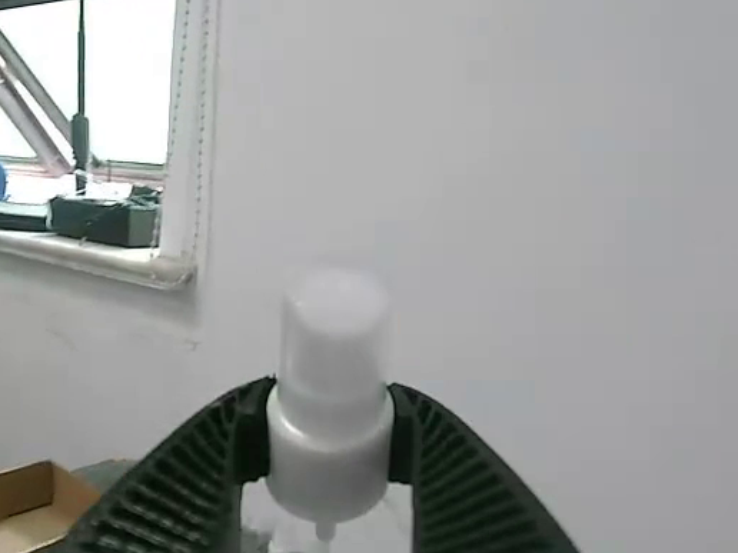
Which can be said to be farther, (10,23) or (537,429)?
(10,23)

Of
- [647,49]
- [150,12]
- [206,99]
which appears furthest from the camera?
[150,12]

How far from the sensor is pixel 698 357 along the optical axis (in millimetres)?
433

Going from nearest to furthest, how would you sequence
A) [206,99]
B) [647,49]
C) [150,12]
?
1. [647,49]
2. [206,99]
3. [150,12]

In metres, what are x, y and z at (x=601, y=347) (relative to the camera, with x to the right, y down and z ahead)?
(0.166, 0.051, 0.470)

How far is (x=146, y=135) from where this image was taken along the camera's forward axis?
93.9 centimetres

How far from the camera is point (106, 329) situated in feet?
2.554

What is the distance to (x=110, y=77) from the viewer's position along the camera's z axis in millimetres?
972

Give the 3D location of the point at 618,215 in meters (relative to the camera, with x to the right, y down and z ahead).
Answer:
(0.175, -0.043, 0.461)

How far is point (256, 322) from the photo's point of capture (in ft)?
2.126

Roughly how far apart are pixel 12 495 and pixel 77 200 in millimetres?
370

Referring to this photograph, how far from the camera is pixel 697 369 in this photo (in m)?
0.434

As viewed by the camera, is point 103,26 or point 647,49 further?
point 103,26

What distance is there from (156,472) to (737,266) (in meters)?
0.416

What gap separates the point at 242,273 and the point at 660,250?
15.31 inches

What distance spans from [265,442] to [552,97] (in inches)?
16.84

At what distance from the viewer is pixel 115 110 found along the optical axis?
97.0 cm

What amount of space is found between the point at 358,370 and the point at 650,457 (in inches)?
16.30

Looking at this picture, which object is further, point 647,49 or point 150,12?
point 150,12

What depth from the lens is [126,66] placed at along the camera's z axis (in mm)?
952

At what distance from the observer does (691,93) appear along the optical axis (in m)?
0.434

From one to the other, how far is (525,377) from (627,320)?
0.088m

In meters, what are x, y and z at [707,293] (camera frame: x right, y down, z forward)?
(0.218, 0.011, 0.428)
